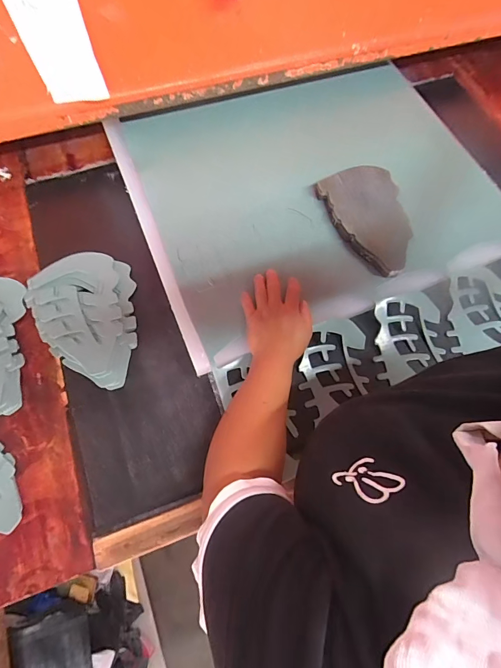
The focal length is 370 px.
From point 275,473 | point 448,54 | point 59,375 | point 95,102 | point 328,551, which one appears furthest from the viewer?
point 448,54

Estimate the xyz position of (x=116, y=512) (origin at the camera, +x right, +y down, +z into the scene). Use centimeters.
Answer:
(-16.4, 21.9, 45.4)

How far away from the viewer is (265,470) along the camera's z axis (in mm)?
334

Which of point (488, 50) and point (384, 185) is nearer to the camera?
point (384, 185)

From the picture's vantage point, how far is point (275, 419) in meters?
0.390

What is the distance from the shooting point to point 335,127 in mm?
872

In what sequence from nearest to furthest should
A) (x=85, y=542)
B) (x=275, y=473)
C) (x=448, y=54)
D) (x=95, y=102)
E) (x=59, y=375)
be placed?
1. (x=275, y=473)
2. (x=85, y=542)
3. (x=59, y=375)
4. (x=95, y=102)
5. (x=448, y=54)

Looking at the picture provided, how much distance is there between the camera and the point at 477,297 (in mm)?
585

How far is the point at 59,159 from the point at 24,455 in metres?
0.527

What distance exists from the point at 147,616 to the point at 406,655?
1195 mm

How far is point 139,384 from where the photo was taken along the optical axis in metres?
0.519

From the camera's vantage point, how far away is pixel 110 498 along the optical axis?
18.14 inches

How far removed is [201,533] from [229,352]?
0.887 feet

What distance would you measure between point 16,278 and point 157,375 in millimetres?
280

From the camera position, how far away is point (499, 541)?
14.3 centimetres

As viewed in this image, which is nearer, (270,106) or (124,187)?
(124,187)

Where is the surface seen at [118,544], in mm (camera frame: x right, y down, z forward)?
(-153, 244, 427)

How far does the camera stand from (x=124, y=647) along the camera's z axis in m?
0.971

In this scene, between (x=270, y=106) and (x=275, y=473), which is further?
(x=270, y=106)

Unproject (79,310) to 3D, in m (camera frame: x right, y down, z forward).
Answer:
(-0.251, -0.035, 0.542)

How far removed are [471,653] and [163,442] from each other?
413 mm

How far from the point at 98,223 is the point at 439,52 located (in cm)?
75.3

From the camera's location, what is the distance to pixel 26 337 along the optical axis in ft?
1.759
